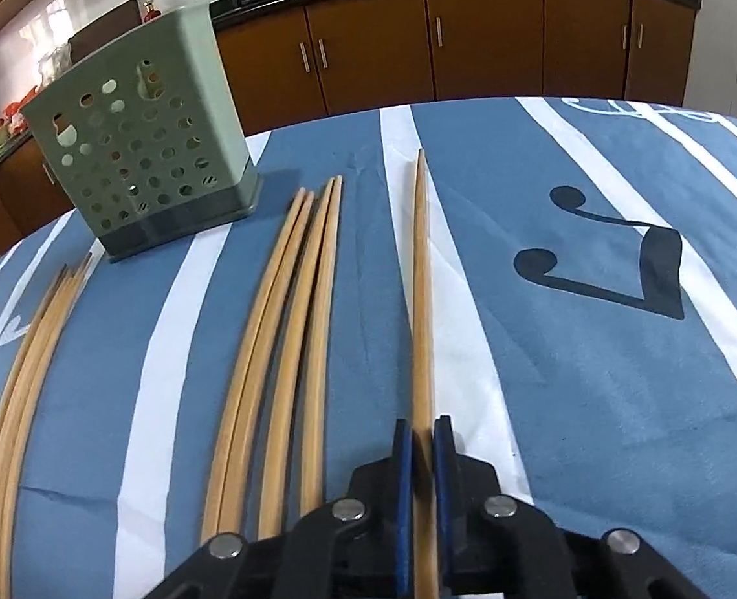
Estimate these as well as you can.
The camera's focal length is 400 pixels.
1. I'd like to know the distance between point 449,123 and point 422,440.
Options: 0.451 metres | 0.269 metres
0.269 metres
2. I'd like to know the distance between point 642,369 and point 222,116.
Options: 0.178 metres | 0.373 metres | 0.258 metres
0.258 metres
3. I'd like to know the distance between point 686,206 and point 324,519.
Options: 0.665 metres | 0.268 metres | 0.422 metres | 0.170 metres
0.268 metres
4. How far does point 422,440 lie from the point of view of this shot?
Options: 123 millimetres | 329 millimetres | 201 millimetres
123 millimetres
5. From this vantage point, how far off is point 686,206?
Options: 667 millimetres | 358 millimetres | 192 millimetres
192 millimetres
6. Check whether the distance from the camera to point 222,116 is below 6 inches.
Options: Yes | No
No
